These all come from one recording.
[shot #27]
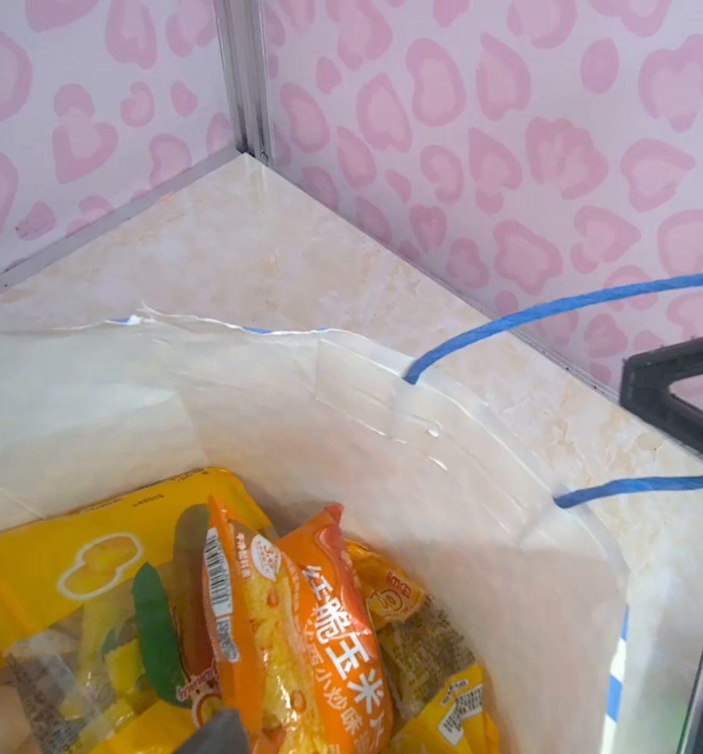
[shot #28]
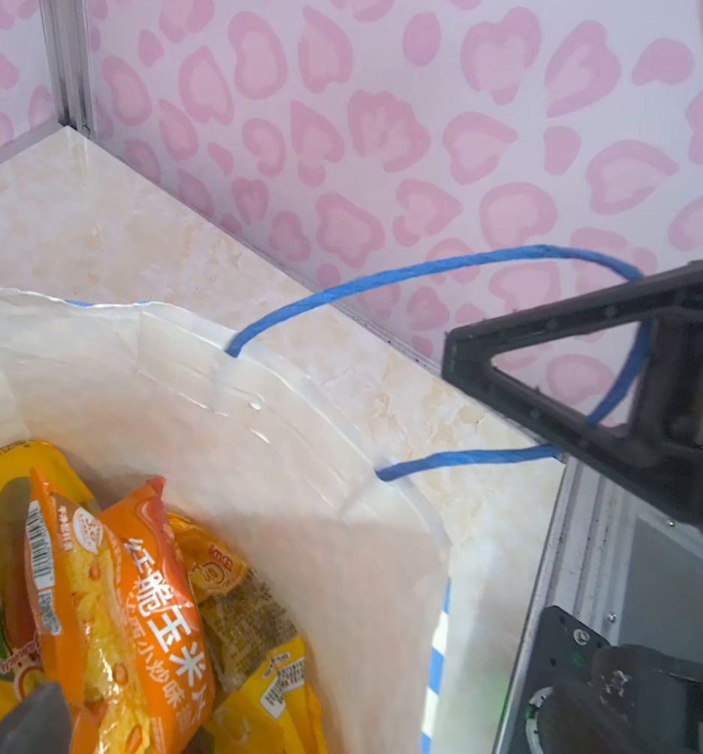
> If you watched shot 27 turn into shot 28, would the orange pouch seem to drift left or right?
Left
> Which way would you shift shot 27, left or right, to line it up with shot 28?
Left
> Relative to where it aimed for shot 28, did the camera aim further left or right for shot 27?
Left
